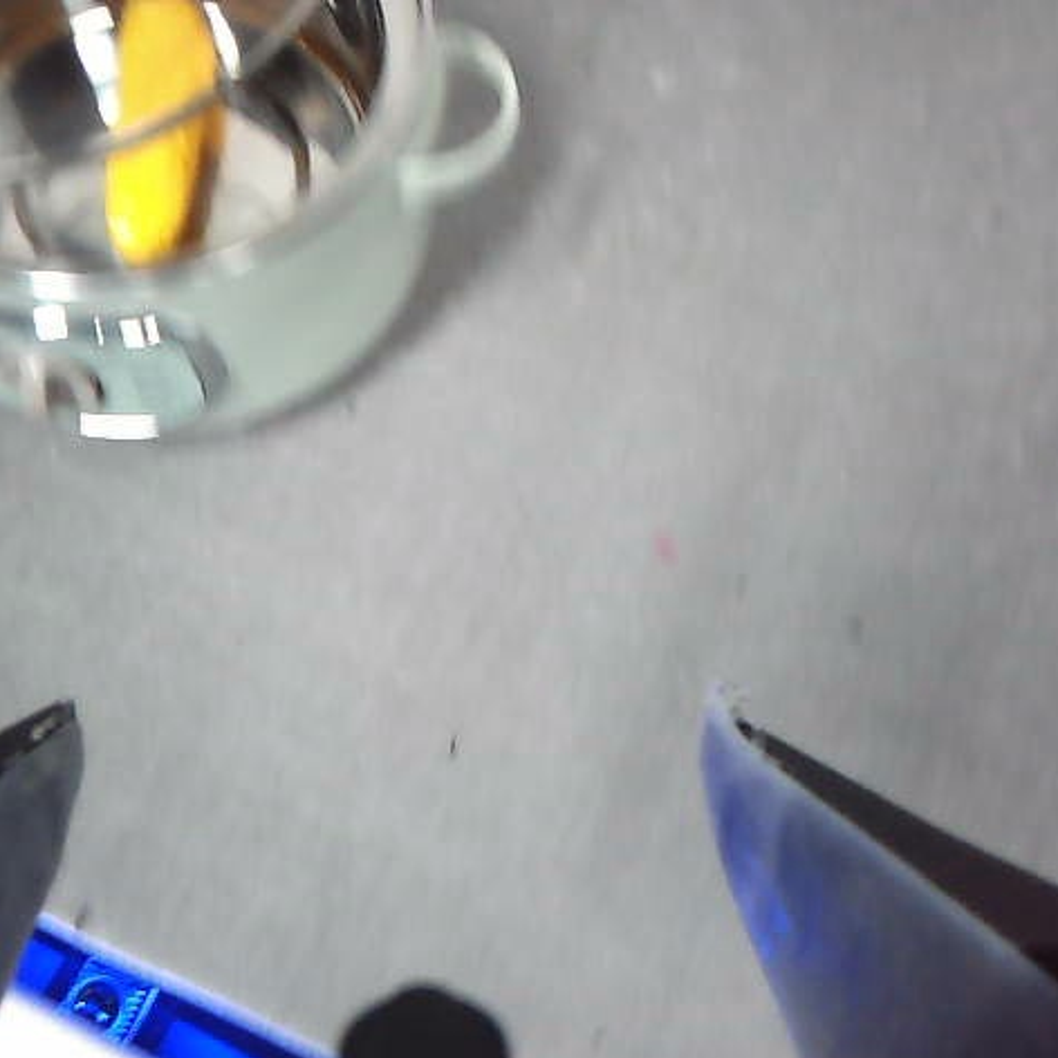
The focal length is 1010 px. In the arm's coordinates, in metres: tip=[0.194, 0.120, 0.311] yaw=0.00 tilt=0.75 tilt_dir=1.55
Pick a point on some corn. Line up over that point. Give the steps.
Corn: at (153, 198)
Where the gripper would land: (382, 871)
Gap right in the image ≈ -0.104 m
Gap up in the image ≈ 0.265 m
Image right, in the arm's axes = (cos(yaw), sin(yaw)) = (cos(0.00), sin(0.00)) = (1.000, 0.000)
Image up, in the arm's axes = (-sin(yaw), cos(yaw)) = (0.000, 1.000)
Move = gap right × image right + gap up × image up = -0.104 × (1.000, 0.000) + 0.265 × (0.000, 1.000) = (-0.104, 0.265) m
New position = tip + move = (0.194, 0.120) + (-0.104, 0.265) = (0.090, 0.385) m
Distance to move = √((-0.104)² + 0.265²) = 0.285 m
Lined up already (within 0.02 m)? 0.285 ≥ 0.02, so no
